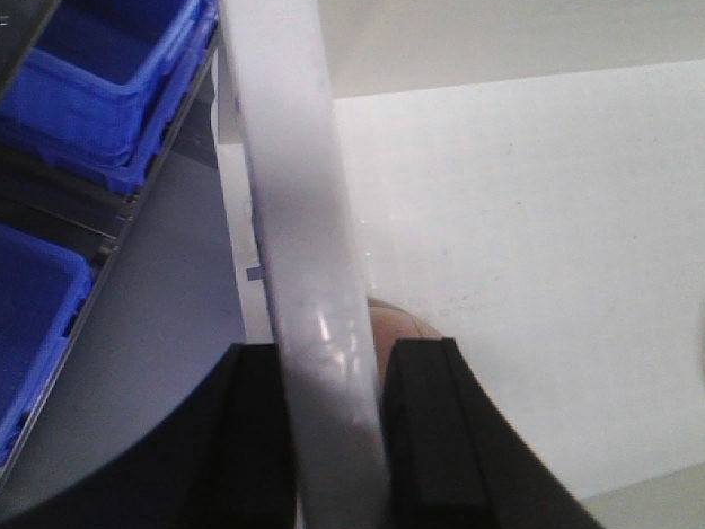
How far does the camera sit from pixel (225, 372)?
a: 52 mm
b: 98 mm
b: 98 mm

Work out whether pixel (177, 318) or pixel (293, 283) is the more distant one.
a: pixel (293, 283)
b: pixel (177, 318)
b: pixel (177, 318)

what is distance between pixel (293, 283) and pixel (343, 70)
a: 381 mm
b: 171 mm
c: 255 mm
c: 255 mm

